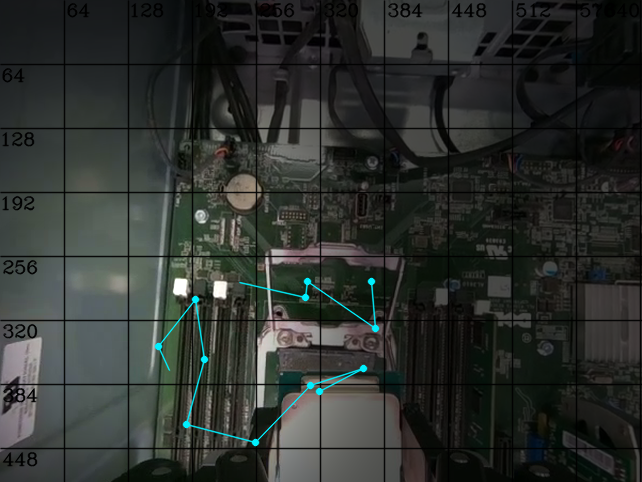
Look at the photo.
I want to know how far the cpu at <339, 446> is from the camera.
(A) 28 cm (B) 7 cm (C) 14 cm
(C)
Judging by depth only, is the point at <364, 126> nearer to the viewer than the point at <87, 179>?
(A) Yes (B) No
(B)
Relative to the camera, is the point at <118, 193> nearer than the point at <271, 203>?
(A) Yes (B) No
(A)
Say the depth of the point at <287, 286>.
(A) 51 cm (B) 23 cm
(B)
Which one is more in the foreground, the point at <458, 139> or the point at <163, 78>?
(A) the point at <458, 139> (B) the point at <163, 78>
(B)
